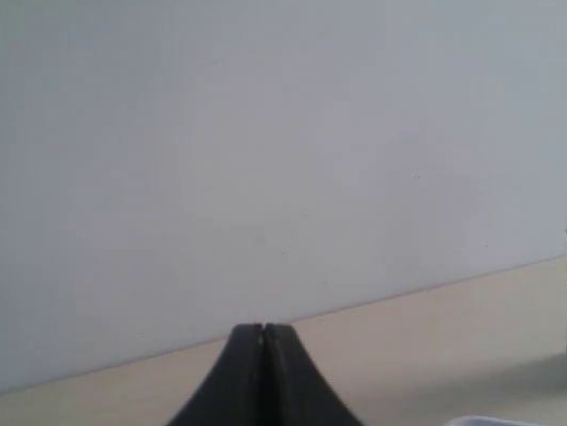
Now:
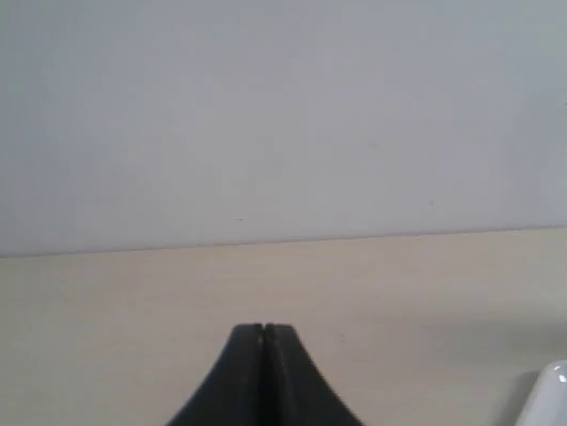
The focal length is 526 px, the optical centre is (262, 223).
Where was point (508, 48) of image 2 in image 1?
[360, 141]
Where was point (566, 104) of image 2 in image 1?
[419, 181]
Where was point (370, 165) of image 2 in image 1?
[261, 259]
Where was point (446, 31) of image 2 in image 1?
[304, 133]
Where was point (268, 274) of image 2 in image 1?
[178, 384]
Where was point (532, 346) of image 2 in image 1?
[430, 409]
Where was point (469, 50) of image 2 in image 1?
[328, 147]
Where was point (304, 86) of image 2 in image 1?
[187, 195]
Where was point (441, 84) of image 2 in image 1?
[309, 178]
